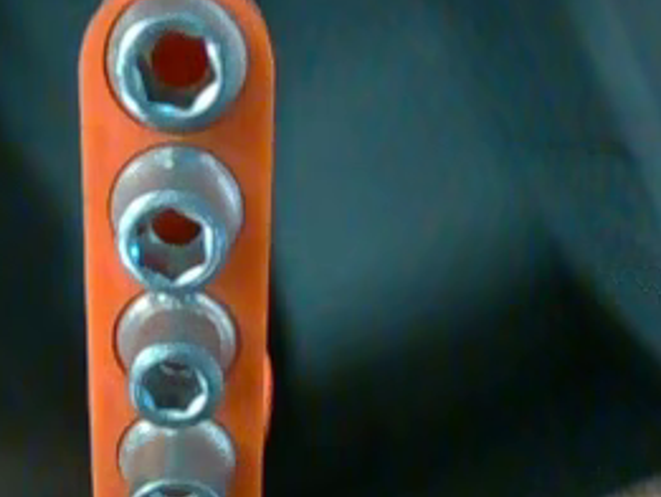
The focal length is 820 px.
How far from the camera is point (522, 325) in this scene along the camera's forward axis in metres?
0.274

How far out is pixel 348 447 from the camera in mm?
276

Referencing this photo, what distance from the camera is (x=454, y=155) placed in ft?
0.854

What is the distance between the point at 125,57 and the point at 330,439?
22.4 centimetres

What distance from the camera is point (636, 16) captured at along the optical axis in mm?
236

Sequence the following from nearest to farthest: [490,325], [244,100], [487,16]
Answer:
[244,100], [487,16], [490,325]

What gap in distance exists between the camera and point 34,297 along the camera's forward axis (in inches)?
9.86

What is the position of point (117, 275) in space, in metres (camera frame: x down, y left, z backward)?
(0.002, 0.019, -0.073)

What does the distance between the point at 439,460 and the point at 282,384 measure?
5.5cm

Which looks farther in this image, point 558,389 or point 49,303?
point 558,389

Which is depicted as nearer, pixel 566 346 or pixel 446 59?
pixel 446 59

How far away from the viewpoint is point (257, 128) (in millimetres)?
72

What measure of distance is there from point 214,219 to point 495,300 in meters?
0.211

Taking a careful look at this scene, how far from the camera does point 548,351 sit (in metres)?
0.276

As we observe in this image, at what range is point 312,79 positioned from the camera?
0.250m

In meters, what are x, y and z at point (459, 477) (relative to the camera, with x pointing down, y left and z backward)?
(0.068, -0.037, -0.254)

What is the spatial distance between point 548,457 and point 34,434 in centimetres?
15.3

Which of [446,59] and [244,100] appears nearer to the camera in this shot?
[244,100]

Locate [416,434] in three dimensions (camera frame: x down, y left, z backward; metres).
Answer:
(0.061, -0.027, -0.278)

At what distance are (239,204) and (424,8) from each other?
19.3cm

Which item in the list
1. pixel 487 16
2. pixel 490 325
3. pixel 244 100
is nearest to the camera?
pixel 244 100

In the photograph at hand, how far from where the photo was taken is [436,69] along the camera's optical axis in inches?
10.02
